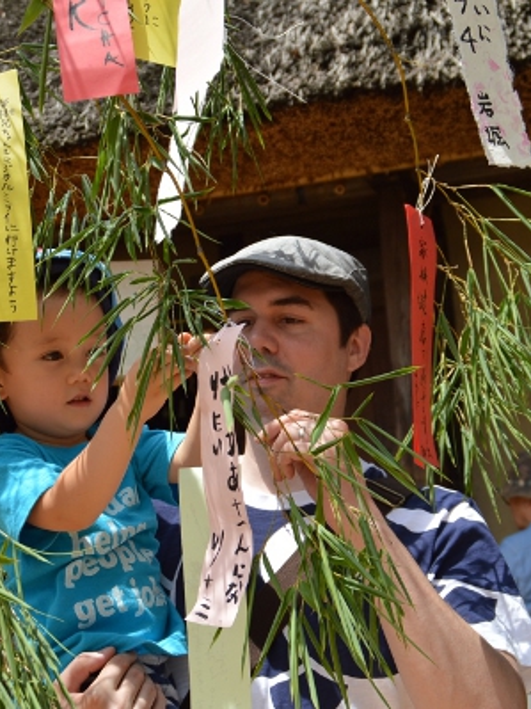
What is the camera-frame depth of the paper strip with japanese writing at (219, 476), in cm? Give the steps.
Opposite edges: (230, 324), (217, 626)
Actual size across the view ≈ 24.2 cm
Size in pixels = √((230 − 217)² + (626 − 324)²) = 302 px
Focal length ≈ 1070 px
Distance = focal length × actual size ÷ size in pixels = 1070 × 24.2 ÷ 302 = 85.7 cm
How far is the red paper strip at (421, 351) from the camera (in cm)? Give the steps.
Opposite edges: (420, 212), (428, 463)
Actual size across the view ≈ 26.3 cm
Size in pixels = √((428 − 420)² + (463 − 212)²) = 251 px
Distance = focal length × actual size ÷ size in pixels = 1070 × 26.3 ÷ 251 = 112.1 cm
